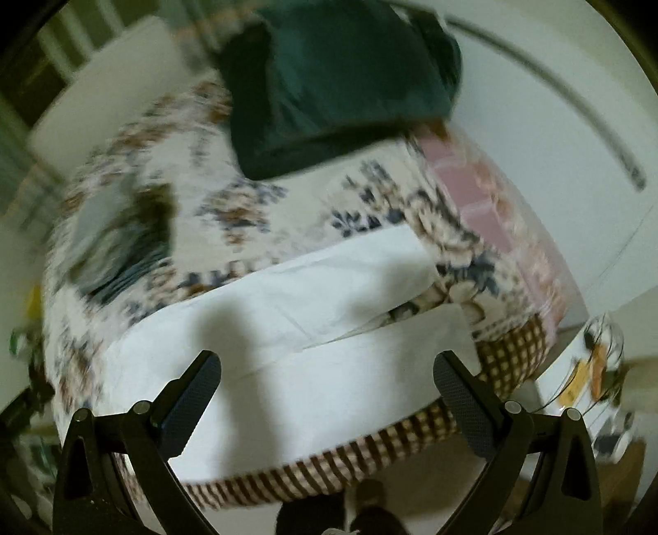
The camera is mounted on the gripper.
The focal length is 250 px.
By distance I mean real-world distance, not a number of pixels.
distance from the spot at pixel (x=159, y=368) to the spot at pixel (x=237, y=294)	24 centimetres
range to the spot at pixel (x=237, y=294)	45 centimetres
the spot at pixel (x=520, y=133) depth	43 centimetres
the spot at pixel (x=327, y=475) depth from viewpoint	33 centimetres
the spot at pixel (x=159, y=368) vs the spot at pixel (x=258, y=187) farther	the spot at pixel (x=258, y=187)
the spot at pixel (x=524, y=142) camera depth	43 centimetres
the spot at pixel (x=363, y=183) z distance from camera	50 centimetres
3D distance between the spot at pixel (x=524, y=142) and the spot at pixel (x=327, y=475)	85 centimetres
